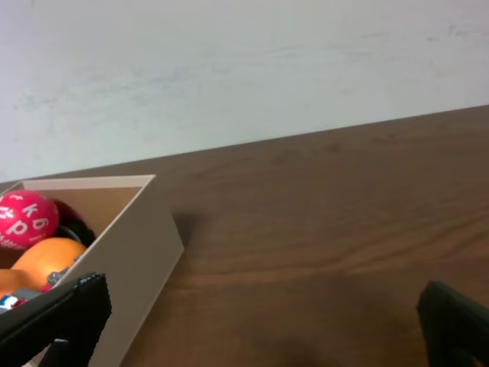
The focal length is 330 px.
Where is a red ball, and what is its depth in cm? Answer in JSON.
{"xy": [22, 218], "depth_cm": 33.6}
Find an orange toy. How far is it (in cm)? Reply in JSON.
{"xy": [50, 256], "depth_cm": 32.2}
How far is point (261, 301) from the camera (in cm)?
30.7
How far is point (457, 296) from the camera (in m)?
0.080
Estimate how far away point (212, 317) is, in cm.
30.0
